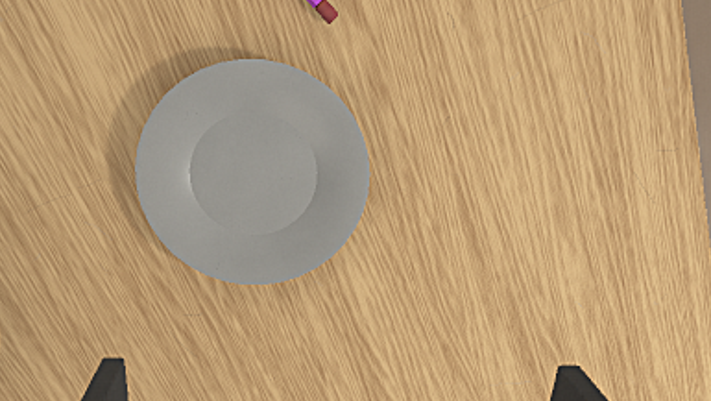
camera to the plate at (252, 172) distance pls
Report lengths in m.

Its depth is about 0.353 metres.

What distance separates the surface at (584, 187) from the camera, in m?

Looks like 0.395 metres.

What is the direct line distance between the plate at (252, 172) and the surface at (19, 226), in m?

It's about 0.175 metres.

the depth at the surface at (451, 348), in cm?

Depth: 42.6 centimetres.

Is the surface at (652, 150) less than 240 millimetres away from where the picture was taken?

no

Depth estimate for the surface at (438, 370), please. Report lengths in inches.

Roughly 17.0 inches from the viewpoint.

